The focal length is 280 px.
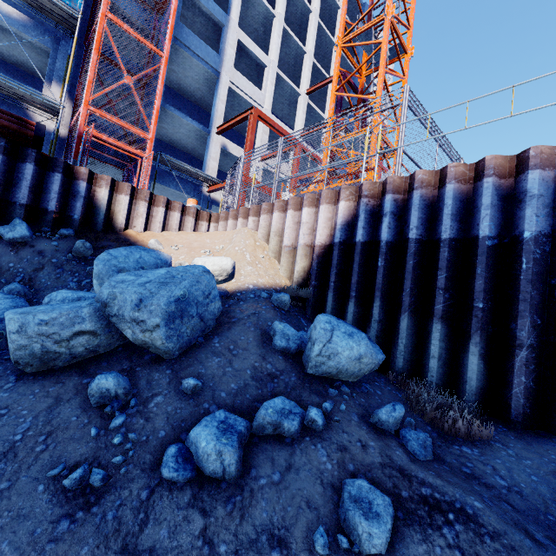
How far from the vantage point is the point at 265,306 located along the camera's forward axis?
5023mm

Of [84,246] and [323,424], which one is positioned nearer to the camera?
[323,424]

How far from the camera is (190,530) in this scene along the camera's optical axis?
78.7 inches

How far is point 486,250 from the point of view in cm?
404

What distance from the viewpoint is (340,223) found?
582 cm

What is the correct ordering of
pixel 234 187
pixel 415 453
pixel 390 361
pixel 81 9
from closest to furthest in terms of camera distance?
1. pixel 415 453
2. pixel 390 361
3. pixel 234 187
4. pixel 81 9

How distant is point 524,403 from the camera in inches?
140

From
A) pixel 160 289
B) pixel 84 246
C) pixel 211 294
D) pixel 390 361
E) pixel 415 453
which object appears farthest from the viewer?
pixel 84 246

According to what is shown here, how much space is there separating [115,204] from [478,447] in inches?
348

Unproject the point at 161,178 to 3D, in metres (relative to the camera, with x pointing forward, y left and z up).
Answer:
(16.09, 6.76, 5.76)

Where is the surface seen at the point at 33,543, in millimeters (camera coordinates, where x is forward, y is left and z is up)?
(1816, 1598, -1734)

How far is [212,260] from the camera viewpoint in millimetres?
5598

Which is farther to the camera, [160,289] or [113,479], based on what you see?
[160,289]

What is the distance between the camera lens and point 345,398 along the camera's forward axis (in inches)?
127

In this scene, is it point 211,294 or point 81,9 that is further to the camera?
point 81,9

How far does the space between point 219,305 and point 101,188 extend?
5.37 meters

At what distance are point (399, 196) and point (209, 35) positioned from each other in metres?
23.0

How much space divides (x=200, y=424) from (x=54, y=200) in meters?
6.71

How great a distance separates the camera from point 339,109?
21672mm

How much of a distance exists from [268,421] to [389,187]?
4.54 meters

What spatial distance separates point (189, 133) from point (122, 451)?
20.1m

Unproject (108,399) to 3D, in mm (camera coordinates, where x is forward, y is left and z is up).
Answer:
(2818, 1722, -1229)

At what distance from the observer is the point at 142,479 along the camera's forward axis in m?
2.28
